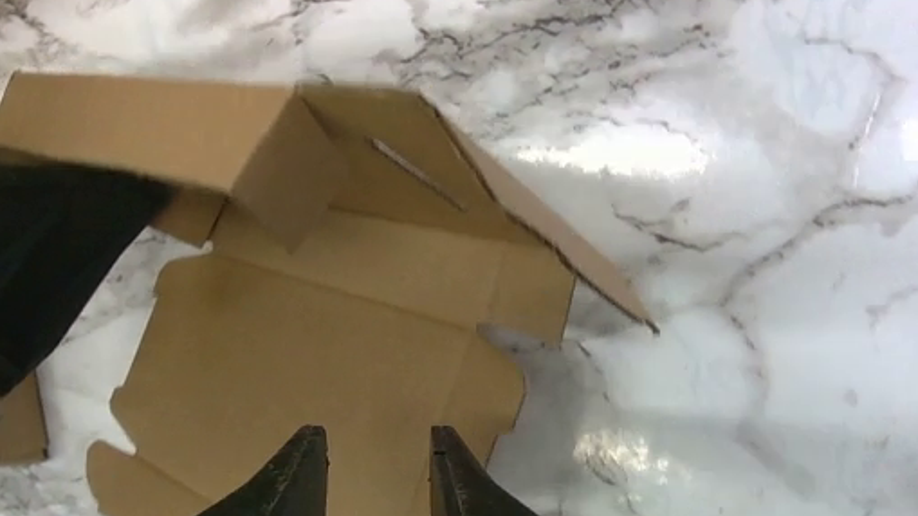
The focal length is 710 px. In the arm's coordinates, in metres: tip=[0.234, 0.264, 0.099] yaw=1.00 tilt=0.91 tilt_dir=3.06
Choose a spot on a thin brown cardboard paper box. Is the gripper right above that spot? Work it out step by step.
Thin brown cardboard paper box: at (370, 244)
Going straight down, the gripper lands at: (510, 396)
Gap right in the image ≈ -0.051 m
Gap up in the image ≈ 0.046 m
Image right, in the arm's axes = (cos(yaw), sin(yaw)) = (cos(1.00), sin(1.00)) = (0.540, 0.841)
Image up, in the arm's axes = (-sin(yaw), cos(yaw)) = (-0.841, 0.540)
Move = gap right * image right + gap up * image up = -0.051 * (0.540, 0.841) + 0.046 * (-0.841, 0.540) = (-0.066, -0.018) m
Target = tip + move = (0.234, 0.264) + (-0.066, -0.018) = (0.168, 0.246) m
Length of the move = sqrt((-0.066)^2 + (-0.018)^2) = 0.068 m
Lined up (within 0.02 m)? 0.068 >= 0.02, so no
